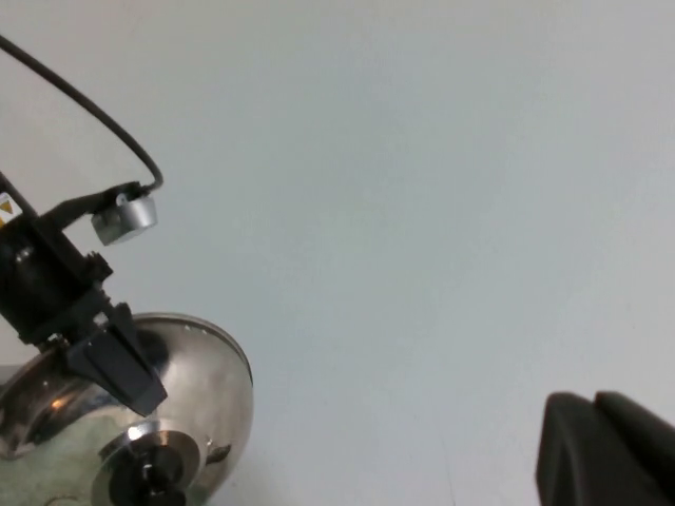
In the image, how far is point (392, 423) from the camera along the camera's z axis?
0.68 meters

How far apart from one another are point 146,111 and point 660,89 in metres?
0.54

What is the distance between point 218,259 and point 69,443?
13.41 inches

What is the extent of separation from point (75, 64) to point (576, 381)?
0.64 meters

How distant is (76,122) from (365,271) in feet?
1.25

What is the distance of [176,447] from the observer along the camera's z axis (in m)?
0.47

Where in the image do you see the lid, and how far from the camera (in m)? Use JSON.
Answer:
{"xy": [199, 378], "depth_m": 0.485}

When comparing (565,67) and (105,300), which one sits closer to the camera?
(105,300)

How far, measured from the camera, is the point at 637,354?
22.62 inches

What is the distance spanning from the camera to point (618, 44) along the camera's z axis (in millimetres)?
606

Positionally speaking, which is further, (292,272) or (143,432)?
(292,272)

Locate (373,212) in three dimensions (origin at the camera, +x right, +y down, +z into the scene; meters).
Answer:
(0.042, -0.059, 0.695)

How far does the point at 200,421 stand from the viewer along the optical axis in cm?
48.5

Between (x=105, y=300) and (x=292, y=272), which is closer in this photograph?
(x=105, y=300)

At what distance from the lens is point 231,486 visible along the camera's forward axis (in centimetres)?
76.3

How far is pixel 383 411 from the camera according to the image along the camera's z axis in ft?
2.24

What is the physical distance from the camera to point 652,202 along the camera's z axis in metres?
0.58

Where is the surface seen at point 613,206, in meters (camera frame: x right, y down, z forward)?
(0.255, -0.056, 0.591)
